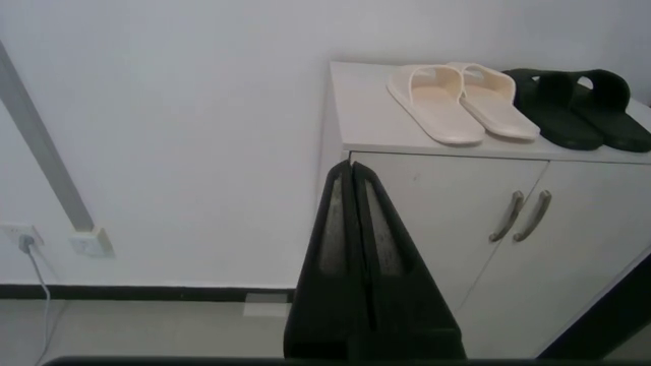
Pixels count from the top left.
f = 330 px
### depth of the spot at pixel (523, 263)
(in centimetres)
~38.7 centimetres

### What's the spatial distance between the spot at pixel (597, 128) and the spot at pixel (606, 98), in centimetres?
~7.1 centimetres

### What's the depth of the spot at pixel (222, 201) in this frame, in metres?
~0.565 metres

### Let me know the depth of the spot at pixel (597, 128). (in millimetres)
~313 millimetres

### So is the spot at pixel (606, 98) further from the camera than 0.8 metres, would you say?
No

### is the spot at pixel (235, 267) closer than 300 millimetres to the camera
No

